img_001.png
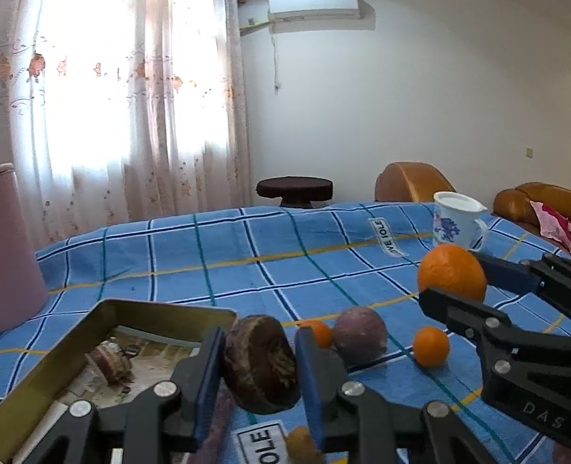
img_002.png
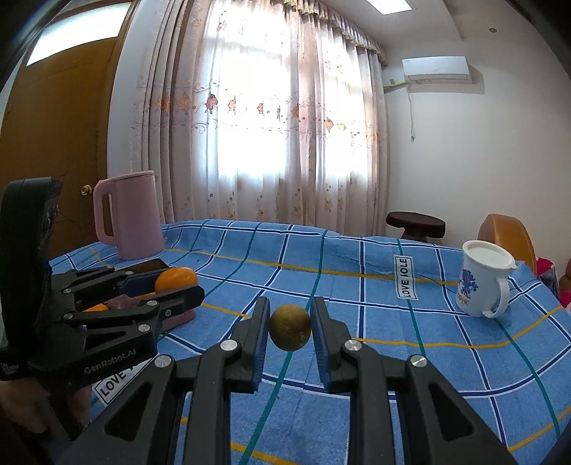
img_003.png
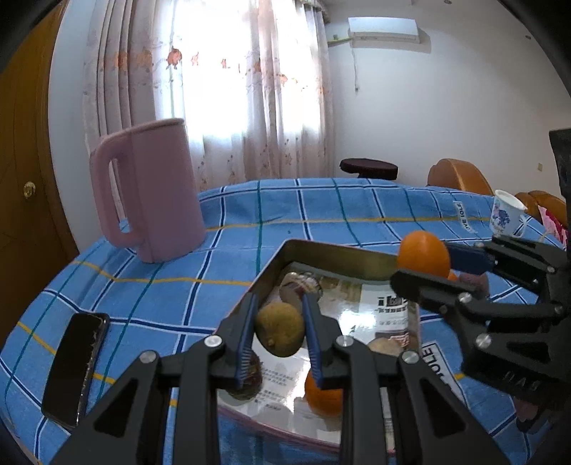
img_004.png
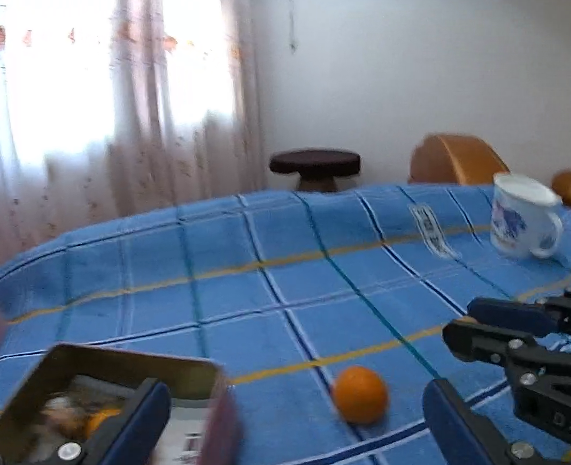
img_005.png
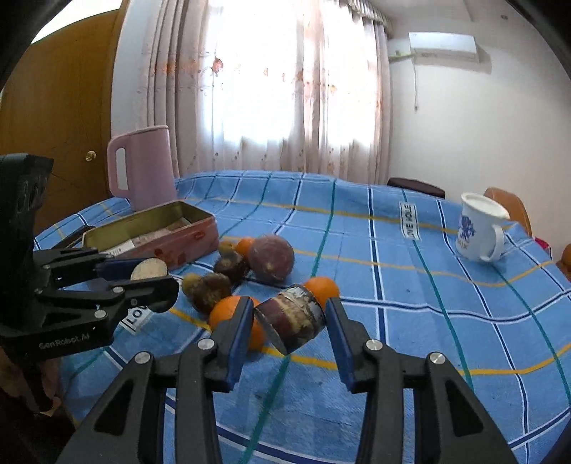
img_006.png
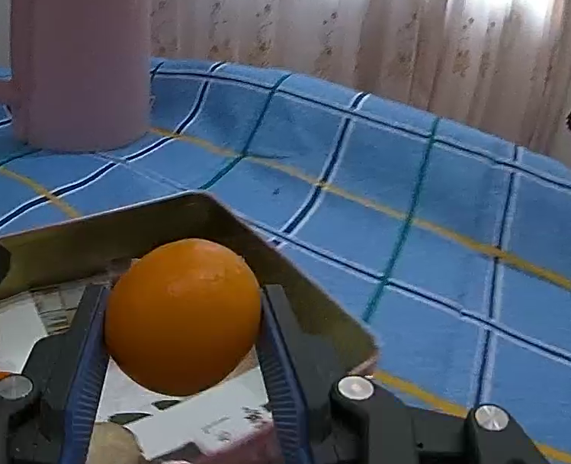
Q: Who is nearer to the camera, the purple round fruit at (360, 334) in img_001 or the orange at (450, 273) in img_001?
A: That's the orange.
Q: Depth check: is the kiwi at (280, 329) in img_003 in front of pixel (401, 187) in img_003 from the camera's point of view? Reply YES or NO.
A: YES.
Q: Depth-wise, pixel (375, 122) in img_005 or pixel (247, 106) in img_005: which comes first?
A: Pixel (247, 106) in img_005 is the nearer one.
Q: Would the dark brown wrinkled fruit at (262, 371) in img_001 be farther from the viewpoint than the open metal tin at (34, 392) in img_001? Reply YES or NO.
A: NO.
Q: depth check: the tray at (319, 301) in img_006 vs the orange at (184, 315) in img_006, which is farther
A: I'd go with the tray.
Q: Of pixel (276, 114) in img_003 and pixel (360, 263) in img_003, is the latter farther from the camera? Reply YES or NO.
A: NO.
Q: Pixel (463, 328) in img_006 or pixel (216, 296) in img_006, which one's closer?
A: Looks like pixel (216, 296) in img_006.
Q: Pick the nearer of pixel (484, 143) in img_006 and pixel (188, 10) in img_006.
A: Pixel (484, 143) in img_006 is the nearer one.
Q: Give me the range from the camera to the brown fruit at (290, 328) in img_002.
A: 11.7 centimetres from the camera.
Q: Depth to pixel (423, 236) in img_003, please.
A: About 11.0 centimetres from the camera.
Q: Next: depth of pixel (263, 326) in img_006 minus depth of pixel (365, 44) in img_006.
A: Depth difference is -121.6 centimetres.
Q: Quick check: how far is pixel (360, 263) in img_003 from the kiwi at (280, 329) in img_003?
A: approx 17.1 centimetres
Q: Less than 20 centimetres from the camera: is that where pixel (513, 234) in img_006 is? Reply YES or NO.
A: NO.
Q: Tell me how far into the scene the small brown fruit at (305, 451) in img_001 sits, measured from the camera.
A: It's 12.9 centimetres away.
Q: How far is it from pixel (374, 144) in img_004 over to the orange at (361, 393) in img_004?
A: Approximately 243.2 centimetres.
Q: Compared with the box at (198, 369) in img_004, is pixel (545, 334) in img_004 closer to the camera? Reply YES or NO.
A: YES.
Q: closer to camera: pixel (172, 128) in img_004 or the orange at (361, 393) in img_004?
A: It's the orange at (361, 393) in img_004.
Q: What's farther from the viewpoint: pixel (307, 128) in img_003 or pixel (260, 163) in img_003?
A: Pixel (307, 128) in img_003, it's more distant.
